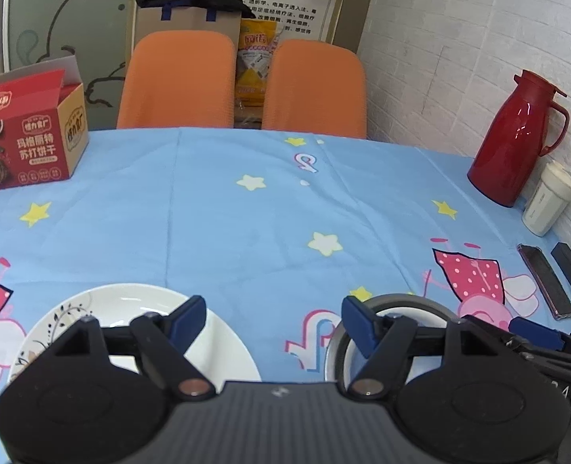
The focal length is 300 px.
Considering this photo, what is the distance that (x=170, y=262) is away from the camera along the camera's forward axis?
0.264 m

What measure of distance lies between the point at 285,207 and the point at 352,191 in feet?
0.374

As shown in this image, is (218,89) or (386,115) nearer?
(218,89)

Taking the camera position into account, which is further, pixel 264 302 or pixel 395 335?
pixel 264 302

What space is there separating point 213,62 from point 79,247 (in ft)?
2.364

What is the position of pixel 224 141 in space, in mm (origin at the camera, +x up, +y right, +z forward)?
(149, -101, 462)

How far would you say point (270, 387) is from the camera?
0.196 ft

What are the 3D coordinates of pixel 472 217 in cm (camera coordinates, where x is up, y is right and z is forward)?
(2.4, 32.1, 43.4)

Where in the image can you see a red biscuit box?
(20, 139)

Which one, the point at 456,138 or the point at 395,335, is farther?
the point at 456,138

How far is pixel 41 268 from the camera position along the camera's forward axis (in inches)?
8.55

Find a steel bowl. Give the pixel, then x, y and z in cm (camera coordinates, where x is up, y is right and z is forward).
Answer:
(413,306), at (-6.0, 10.2, 21.6)

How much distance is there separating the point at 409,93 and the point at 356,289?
90.7cm

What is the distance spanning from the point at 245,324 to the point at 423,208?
1.087 feet

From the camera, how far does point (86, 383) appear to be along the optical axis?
2.00 inches

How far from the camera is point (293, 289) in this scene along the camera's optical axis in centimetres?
27.0

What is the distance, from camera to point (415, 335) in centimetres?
8.5

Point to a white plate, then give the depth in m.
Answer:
(218, 342), 0.175 m

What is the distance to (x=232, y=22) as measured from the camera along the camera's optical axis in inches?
35.98

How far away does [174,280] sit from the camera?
25.0 cm
